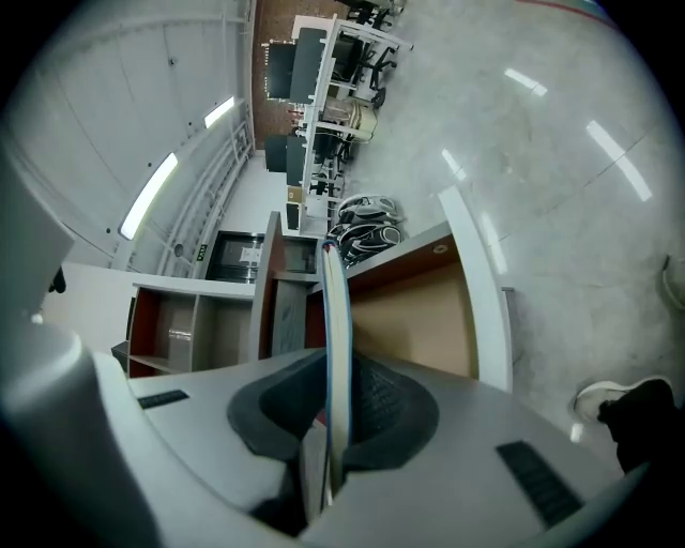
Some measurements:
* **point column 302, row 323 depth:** 0.22 metres
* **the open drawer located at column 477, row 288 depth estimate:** 0.06 metres
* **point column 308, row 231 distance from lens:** 3.72 metres
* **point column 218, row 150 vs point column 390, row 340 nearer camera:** point column 390, row 340
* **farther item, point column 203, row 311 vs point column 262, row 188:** point column 262, row 188
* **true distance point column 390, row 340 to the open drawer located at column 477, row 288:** 0.13 metres
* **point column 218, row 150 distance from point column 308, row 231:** 2.92 metres
